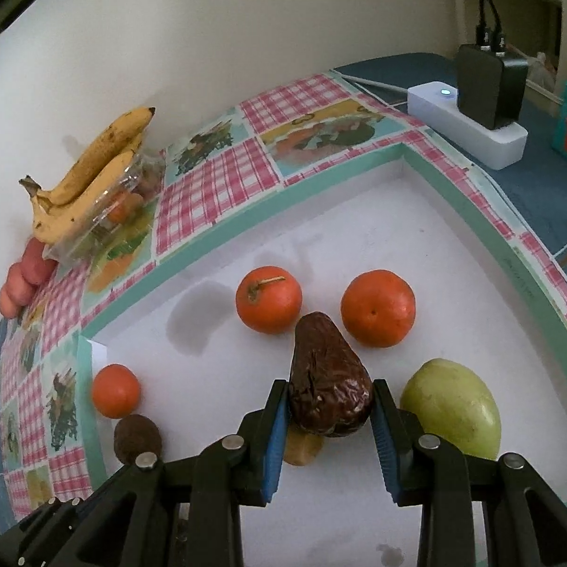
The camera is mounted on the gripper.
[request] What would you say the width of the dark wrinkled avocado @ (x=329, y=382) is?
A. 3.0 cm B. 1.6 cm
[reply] A
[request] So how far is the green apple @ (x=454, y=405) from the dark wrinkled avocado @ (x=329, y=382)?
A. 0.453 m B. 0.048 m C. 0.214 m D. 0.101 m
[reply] B
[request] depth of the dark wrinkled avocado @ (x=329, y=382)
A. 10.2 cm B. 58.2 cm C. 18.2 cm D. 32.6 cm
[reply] A
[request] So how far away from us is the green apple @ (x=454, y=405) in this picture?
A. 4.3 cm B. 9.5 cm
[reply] B
